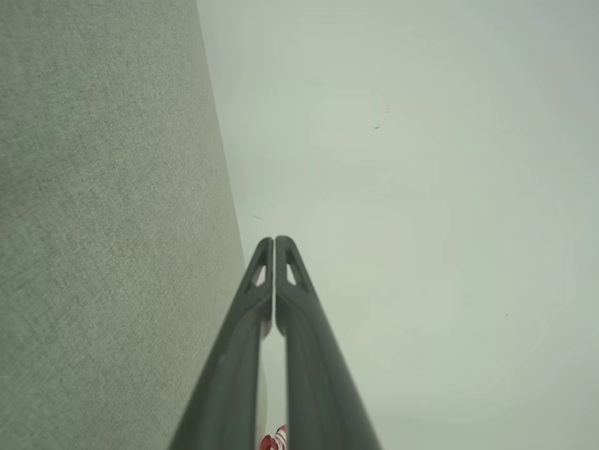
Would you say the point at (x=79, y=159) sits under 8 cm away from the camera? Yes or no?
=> no
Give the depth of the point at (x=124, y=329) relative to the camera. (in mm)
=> 178 mm.
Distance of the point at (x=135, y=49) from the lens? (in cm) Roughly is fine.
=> That's 21 cm.
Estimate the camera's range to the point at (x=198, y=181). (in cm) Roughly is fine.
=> I'd say 31 cm.
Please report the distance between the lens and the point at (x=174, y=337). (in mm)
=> 237 mm, roughly.
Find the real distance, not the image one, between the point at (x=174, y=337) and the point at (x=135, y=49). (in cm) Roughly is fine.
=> Roughly 22 cm in a straight line.
